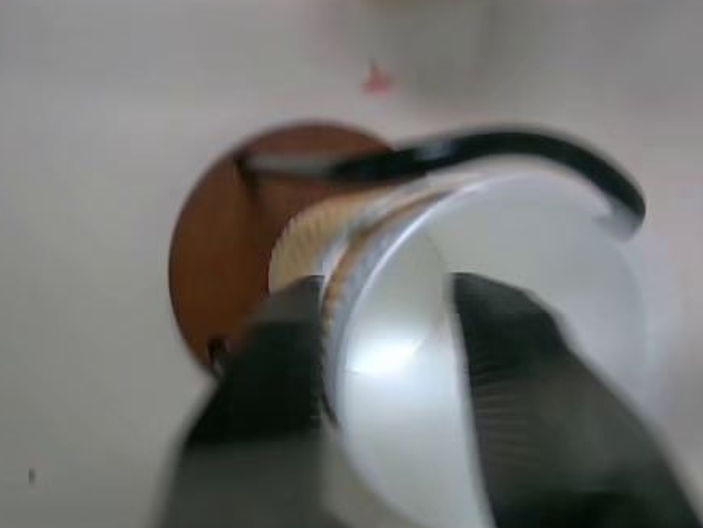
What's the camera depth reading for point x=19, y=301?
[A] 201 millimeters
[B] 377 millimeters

A

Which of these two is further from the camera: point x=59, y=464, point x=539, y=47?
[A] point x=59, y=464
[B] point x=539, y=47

B

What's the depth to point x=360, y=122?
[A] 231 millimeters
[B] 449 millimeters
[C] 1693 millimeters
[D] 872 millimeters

A

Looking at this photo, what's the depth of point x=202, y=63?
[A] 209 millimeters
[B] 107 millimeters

A

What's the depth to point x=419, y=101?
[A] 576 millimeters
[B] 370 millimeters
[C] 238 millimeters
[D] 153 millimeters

C

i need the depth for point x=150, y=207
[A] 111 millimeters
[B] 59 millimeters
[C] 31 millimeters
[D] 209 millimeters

D

